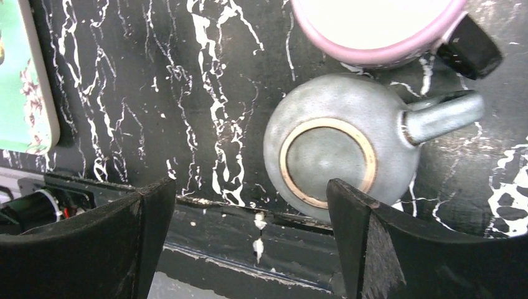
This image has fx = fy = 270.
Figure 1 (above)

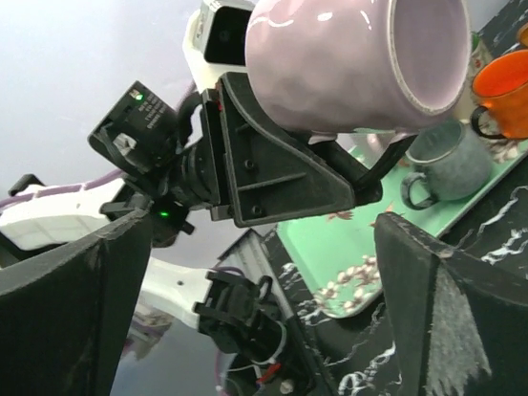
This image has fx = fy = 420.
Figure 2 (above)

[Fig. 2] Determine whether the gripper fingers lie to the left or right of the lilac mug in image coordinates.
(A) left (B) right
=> (A)
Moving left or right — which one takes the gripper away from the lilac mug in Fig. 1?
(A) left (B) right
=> (A)
